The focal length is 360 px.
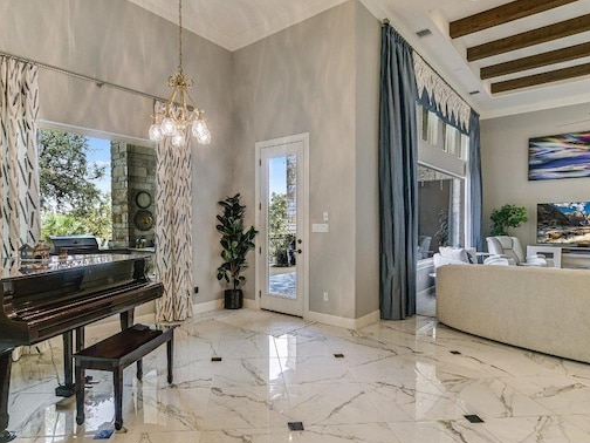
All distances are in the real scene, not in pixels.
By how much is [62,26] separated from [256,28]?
2.47 metres

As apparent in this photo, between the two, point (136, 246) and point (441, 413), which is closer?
point (441, 413)

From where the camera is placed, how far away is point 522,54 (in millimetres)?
6391

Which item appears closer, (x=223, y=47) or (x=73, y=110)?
(x=73, y=110)

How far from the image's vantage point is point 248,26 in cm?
504

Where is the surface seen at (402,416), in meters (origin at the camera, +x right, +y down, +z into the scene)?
(0.69, 1.26, 2.35)

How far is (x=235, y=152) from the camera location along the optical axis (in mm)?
5428

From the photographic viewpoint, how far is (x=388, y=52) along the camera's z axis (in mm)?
4772

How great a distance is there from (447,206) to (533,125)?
2890 mm

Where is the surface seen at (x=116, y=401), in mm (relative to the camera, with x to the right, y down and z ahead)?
(-1089, 1095, 2111)

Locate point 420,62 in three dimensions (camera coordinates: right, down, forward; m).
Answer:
(1.92, -2.44, 5.75)

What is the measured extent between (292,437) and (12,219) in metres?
3.00

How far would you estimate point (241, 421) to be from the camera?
2236 millimetres

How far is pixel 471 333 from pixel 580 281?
1183 millimetres

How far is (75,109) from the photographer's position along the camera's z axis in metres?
3.63

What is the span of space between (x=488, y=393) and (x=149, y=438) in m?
2.37

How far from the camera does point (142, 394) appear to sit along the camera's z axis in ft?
8.36

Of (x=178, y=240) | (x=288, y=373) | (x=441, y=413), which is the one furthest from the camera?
(x=178, y=240)

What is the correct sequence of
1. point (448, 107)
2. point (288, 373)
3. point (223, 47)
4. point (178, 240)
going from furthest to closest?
1. point (448, 107)
2. point (223, 47)
3. point (178, 240)
4. point (288, 373)

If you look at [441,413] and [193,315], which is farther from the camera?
[193,315]

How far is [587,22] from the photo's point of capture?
17.0 feet

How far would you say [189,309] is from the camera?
4.56m

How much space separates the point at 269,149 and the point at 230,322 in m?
2.40
